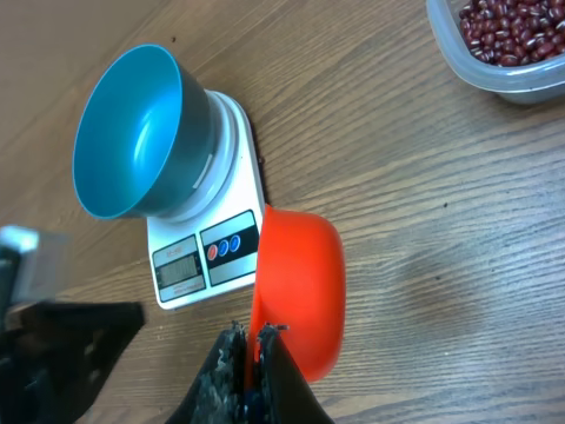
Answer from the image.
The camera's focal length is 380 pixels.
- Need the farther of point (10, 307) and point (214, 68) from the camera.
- Point (214, 68)
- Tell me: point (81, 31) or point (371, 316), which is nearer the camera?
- Point (371, 316)
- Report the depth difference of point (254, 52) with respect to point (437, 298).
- 14.7 centimeters
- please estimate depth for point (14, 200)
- 70.0 centimeters
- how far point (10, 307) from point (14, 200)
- 60.4 centimeters
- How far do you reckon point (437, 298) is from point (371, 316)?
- 4.9 centimeters
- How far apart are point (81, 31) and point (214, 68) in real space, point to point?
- 27.6 centimeters
